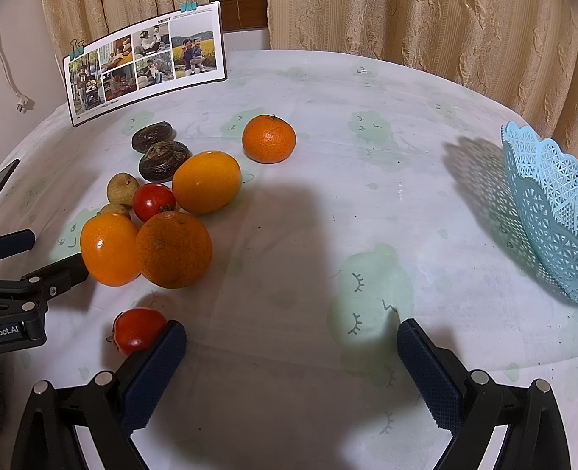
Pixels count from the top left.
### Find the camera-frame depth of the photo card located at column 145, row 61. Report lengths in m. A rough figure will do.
0.30 m or so.

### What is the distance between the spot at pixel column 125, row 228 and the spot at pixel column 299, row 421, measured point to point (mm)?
122 mm

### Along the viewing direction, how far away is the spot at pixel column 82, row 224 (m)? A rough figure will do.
About 0.16 m.

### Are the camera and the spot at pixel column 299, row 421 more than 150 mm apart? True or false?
False

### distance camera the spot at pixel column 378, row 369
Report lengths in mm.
Maybe 99 mm.

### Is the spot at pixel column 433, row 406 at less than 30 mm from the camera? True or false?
False

